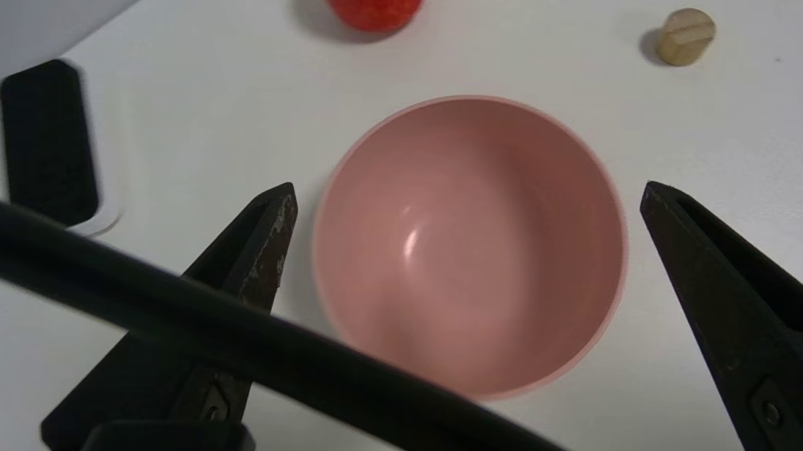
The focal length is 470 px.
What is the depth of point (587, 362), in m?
0.269
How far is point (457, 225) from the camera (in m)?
0.290
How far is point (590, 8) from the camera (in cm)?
34.2
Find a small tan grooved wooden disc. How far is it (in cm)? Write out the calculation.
Pixel: (688, 31)
Opposite edges: (663, 25), (705, 49)
Size in the image = √((705 − 663)² + (49 − 25)²) = 48 px
Physical size ≈ 3.1 cm
Distance from the camera = focal length × physical size / size in the image = 470 × 3.1 / 48 = 30.4 cm
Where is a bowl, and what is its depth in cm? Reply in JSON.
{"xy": [470, 226], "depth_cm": 28.9}
